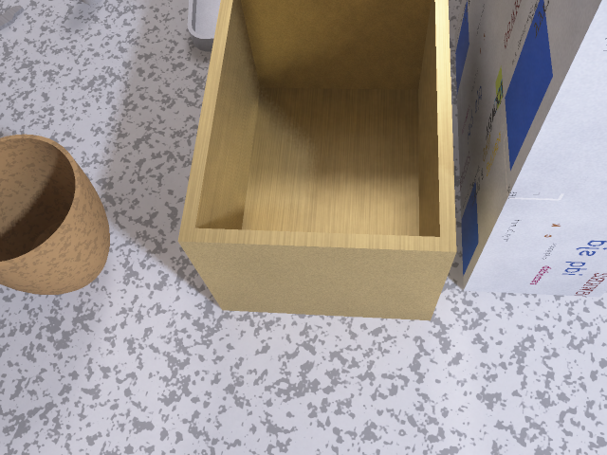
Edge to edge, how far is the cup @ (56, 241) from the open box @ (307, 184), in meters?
0.049
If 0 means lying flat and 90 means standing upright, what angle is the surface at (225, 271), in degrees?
90
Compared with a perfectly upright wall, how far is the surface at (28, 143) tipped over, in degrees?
1
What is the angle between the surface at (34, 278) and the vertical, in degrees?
3
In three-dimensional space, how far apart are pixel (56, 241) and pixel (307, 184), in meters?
0.119
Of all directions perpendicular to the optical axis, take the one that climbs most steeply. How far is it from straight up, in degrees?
64
